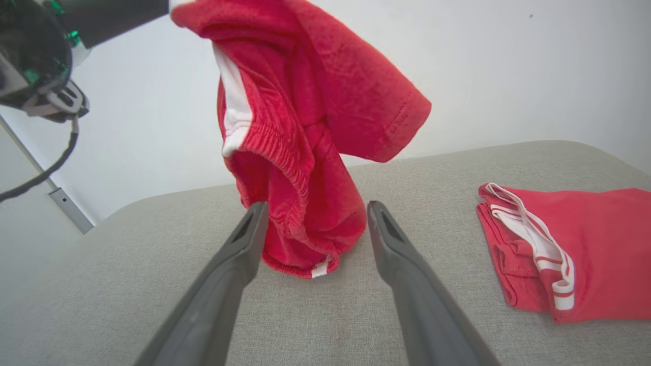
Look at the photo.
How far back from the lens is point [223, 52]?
Around 0.132 m
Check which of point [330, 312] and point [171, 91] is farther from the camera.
Point [171, 91]
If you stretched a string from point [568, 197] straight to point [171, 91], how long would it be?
Around 0.793 m
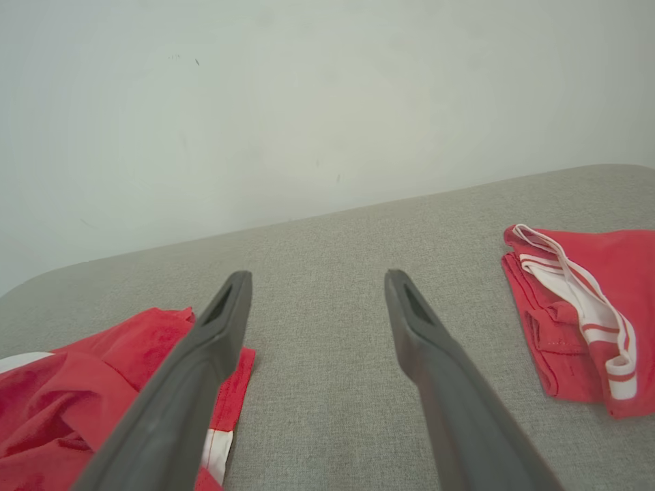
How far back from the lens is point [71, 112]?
Around 0.584 m
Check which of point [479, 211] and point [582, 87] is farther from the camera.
Point [582, 87]
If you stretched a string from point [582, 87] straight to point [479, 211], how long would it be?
Around 0.320 m
